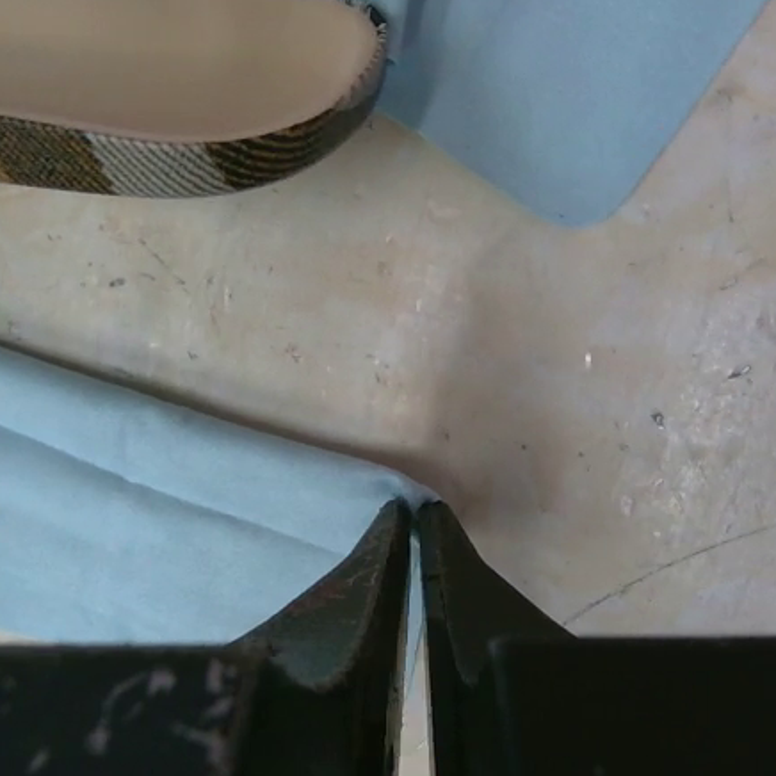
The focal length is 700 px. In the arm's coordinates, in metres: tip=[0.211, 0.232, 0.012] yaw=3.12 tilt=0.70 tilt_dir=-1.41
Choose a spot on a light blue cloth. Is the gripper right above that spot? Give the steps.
Light blue cloth: at (98, 522)
Where the gripper would land: (420, 511)
Error right in the picture ~ -0.076 m
Error up in the picture ~ -0.008 m
Picture right, in the arm's axes = (cos(yaw), sin(yaw)) = (cos(3.12), sin(3.12)) = (-1.000, 0.022)
Picture up, in the arm's axes = (-sin(yaw), cos(yaw)) = (-0.022, -1.000)
Move = error right * picture right + error up * picture up = -0.076 * (-1.000, 0.022) + (-0.008) * (-0.022, -1.000) = (0.076, 0.006) m
Target = tip + move = (0.211, 0.232) + (0.076, 0.006) = (0.287, 0.238) m
Length of the move = sqrt(0.076**2 + 0.006**2) = 0.076 m
Lined up (within 0.02 m)? 0.076 >= 0.02, so no
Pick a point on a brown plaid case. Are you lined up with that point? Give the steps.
Brown plaid case: at (116, 95)
Where the gripper would land: (420, 511)
Error right in the picture ~ -0.062 m
Error up in the picture ~ 0.086 m
Picture right, in the arm's axes = (cos(yaw), sin(yaw)) = (cos(3.12), sin(3.12)) = (-1.000, 0.022)
Picture up, in the arm's axes = (-sin(yaw), cos(yaw)) = (-0.022, -1.000)
Move = error right * picture right + error up * picture up = -0.062 * (-1.000, 0.022) + 0.086 * (-0.022, -1.000) = (0.060, -0.087) m
Target = tip + move = (0.211, 0.232) + (0.060, -0.087) = (0.271, 0.145) m
Length of the move = sqrt(0.060**2 + (-0.087)**2) = 0.106 m
Lined up (within 0.02 m)? 0.106 >= 0.02, so no
